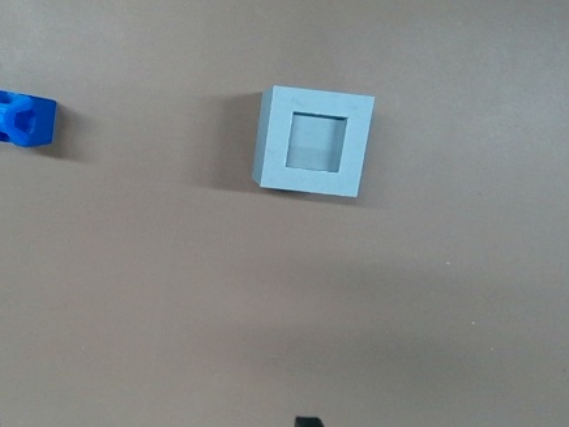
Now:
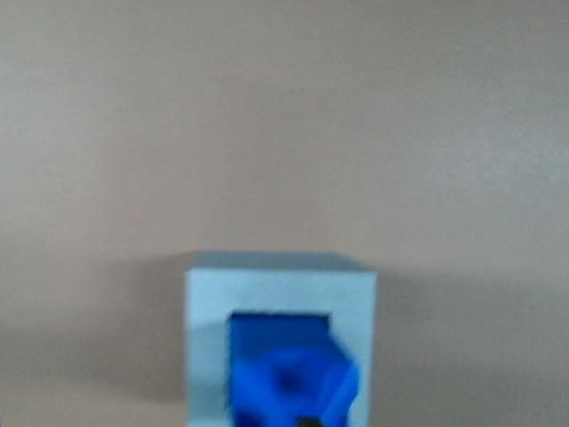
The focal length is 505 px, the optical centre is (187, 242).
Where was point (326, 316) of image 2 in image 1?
[345, 119]
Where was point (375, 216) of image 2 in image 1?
[373, 78]
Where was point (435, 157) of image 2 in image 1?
[413, 42]
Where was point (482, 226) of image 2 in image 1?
[436, 89]
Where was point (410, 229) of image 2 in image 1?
[393, 87]
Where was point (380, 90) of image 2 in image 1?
out of view
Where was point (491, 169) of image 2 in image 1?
[446, 53]
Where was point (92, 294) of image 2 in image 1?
[193, 117]
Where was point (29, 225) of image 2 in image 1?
[156, 69]
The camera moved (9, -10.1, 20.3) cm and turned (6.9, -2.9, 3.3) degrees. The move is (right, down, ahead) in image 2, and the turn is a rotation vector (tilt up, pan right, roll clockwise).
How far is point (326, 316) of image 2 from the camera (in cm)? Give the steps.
Same point in image 1: (345, 119)
Lens distortion: small
Corrected for the turn = (345, 119) rotated by (-6.9, 2.9, -3.3) degrees = (364, 171)
Disparity in y = 171 - 316 = -145 px
Pixels from centre = 171 - 242 = -71 px
Depth = (focal length * move down - pixels from centre * move ahead) / disparity = (505 * (-10.1) - (-71) * 20.3) / (-145) = (-5100.5 - (-1441.3)) / (-145) = -3659.2 / (-145) = 25.2 cm
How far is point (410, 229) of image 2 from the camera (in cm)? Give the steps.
Same point in image 1: (393, 87)
Lens distortion: small
Corrected for the turn = (393, 87) rotated by (-6.9, 2.9, -3.3) degrees = (409, 137)
Disparity in y = 137 - 229 = -92 px
Pixels from centre = 137 - 242 = -105 px
Depth = (focal length * move down - pixels from centre * move ahead) / disparity = (505 * (-10.1) - (-105) * 20.3) / (-92) = (-5100.5 - (-2131.5)) / (-92) = -2969 / (-92) = 32.3 cm
